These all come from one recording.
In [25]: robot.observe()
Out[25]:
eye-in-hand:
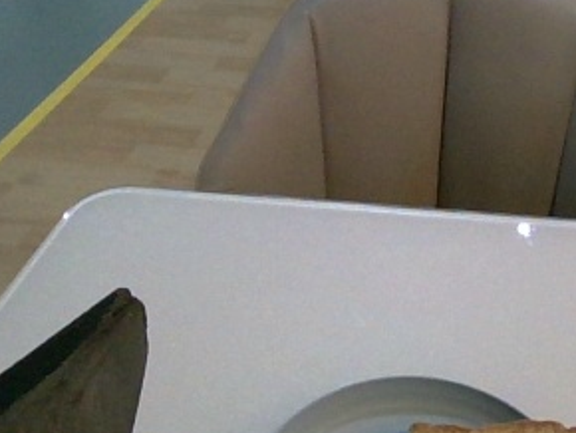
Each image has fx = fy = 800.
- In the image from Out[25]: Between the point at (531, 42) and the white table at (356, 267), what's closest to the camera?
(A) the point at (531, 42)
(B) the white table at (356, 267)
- B
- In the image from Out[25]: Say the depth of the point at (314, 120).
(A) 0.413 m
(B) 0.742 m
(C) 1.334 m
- B
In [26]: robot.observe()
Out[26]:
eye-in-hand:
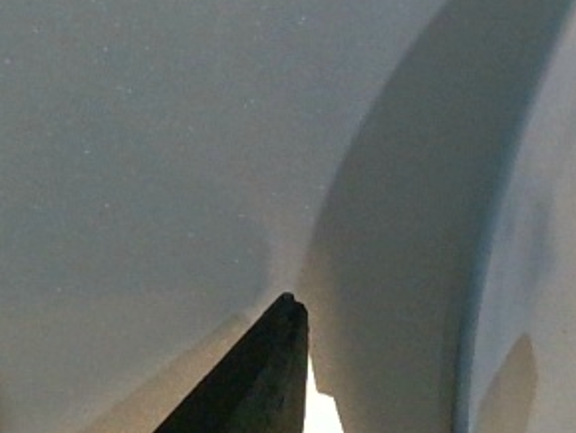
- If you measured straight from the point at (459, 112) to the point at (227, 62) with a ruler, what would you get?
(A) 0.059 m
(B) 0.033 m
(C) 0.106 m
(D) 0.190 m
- B
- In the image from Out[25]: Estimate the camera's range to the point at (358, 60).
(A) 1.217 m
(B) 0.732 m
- B
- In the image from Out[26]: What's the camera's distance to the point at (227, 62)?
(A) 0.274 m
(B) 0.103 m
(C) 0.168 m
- B
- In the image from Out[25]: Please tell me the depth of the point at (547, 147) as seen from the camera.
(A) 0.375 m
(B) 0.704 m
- B
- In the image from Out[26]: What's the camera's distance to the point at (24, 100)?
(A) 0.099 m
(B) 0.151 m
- A
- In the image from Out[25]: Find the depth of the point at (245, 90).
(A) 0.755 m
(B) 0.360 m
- A
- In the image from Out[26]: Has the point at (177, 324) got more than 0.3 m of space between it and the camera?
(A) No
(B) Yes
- A
